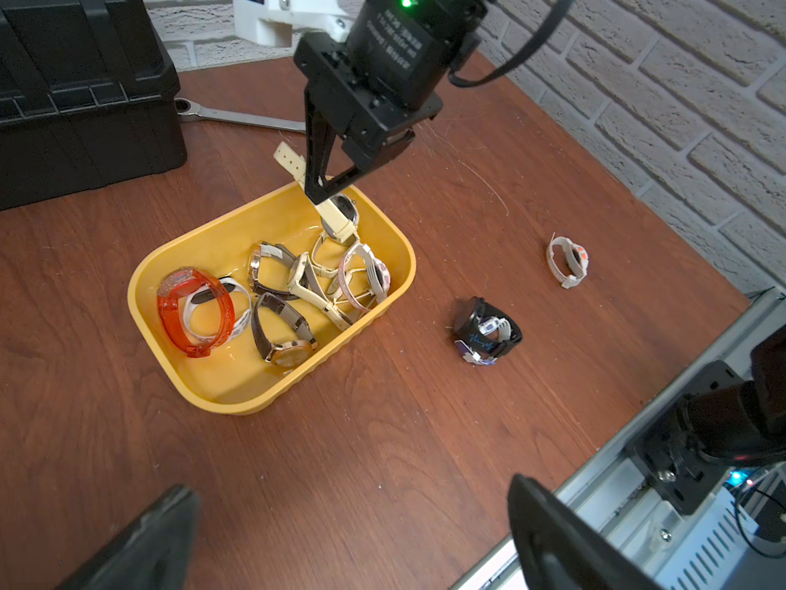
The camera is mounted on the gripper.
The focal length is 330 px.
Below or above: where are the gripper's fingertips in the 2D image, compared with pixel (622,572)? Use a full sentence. The gripper's fingertips appear above pixel (622,572) in the 2D image.
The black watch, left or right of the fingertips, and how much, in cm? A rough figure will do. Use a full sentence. The left/right displacement of the black watch relative to the tool tip is 13cm to the right.
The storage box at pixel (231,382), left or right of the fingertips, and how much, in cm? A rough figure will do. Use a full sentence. The left/right displacement of the storage box at pixel (231,382) relative to the tool tip is 12cm to the left.
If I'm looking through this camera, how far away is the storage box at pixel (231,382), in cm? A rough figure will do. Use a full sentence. As far as I can tell, the storage box at pixel (231,382) is 31cm from the camera.
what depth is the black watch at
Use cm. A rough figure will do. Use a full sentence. As far as I can tell, the black watch is 35cm from the camera.
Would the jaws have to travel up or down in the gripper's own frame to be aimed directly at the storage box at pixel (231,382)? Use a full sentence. In the end effector's frame, pointing straight at the storage box at pixel (231,382) requires the gripper to move down.
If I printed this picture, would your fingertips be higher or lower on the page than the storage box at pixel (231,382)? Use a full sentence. In the picture, the fingertips appear lower than the storage box at pixel (231,382).
